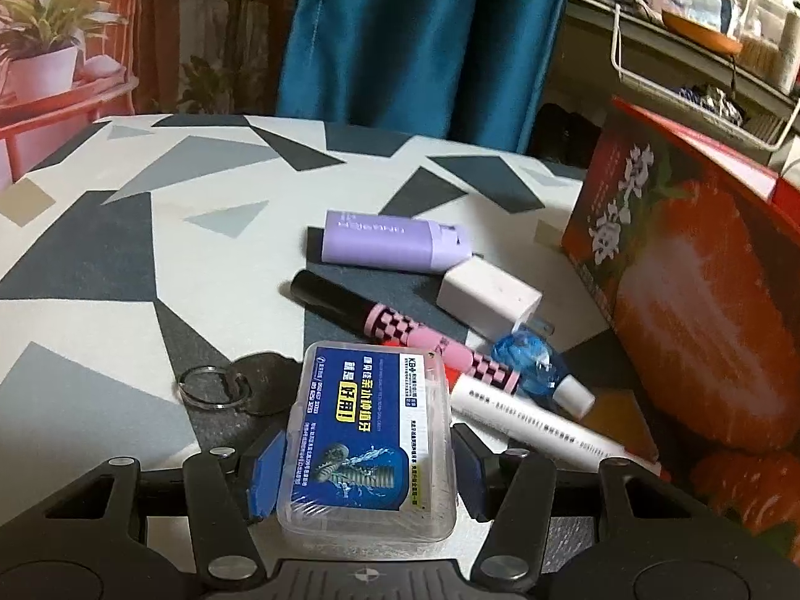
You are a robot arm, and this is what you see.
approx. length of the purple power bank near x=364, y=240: 8.9 centimetres
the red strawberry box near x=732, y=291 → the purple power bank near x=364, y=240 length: 20.6 centimetres
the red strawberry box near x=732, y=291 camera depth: 17.0 centimetres
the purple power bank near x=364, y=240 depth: 27.1 centimetres
